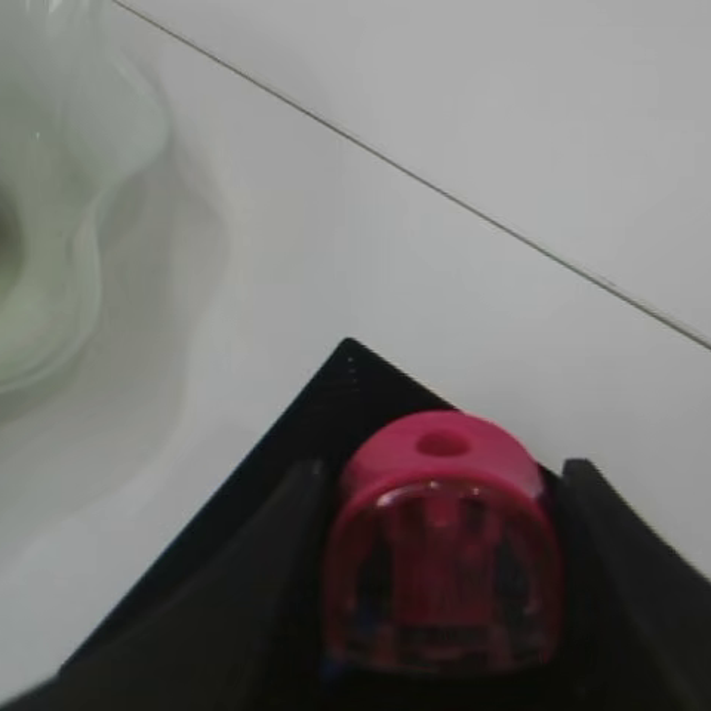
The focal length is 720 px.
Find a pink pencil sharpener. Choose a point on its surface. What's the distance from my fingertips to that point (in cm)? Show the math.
Where the fingertips would meet: pixel (439, 480), depth ≈ 12.1 cm
Pink pencil sharpener: pixel (443, 541), depth ≈ 9.9 cm
Ahead = object depth - fingertip depth = 9.9 - 12.1 = -2.2 cm
Right of the fingertips ≈ 0.1 cm
Down from the fingertips ≈ 0.4 cm
Total distance = sqrt(ahead^2 + right^2 + down^2) = sqrt((-2.2)^2 + 0.1^2 + 0.4^2) = 2.2 cm
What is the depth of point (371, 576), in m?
0.10
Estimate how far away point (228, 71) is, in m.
0.31
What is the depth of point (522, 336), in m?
0.26
